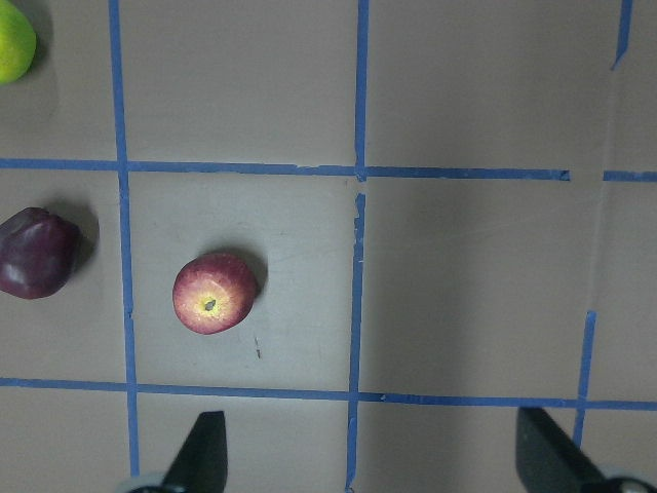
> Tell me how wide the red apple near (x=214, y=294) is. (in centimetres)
Close to 8 cm.
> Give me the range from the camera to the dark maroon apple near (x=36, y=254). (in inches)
I'd say 17 in.
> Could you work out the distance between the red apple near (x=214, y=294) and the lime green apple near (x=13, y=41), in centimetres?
Roughly 28 cm.
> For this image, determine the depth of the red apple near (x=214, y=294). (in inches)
17 in, roughly.
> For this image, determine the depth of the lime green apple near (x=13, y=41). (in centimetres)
Around 41 cm.
